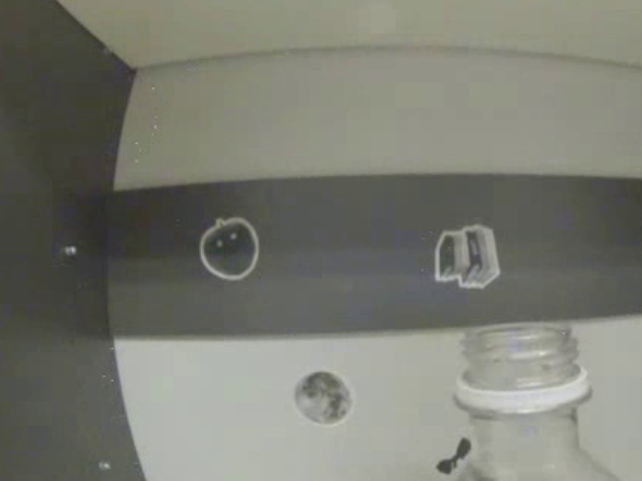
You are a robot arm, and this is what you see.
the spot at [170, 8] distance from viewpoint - 11.8 in.
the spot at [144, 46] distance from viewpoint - 13.9 in.
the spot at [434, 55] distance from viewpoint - 13.8 in.
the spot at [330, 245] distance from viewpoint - 13.6 in.
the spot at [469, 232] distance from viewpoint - 13.0 in.
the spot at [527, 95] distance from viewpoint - 13.2 in.
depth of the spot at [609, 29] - 11.1 in.
